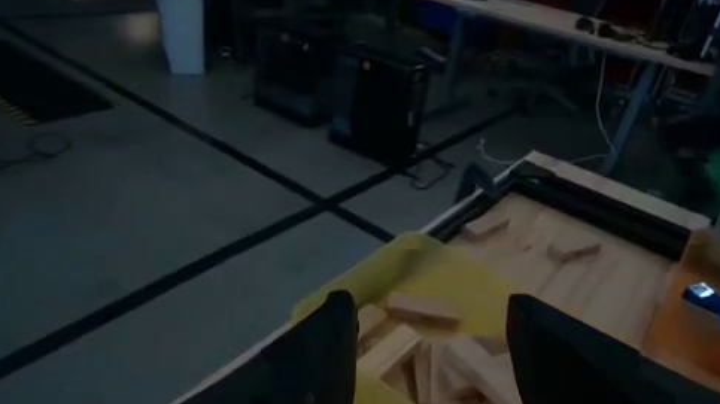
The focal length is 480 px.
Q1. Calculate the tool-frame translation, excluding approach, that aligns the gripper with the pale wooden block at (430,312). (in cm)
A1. right: 2.4 centimeters and down: 18.4 centimeters

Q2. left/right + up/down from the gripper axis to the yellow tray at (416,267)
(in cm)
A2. right: 1.2 centimeters and down: 15.7 centimeters

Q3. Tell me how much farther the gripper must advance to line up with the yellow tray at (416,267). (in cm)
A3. around 38.8 centimeters

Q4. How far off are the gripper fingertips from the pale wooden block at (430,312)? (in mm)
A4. around 385 millimeters

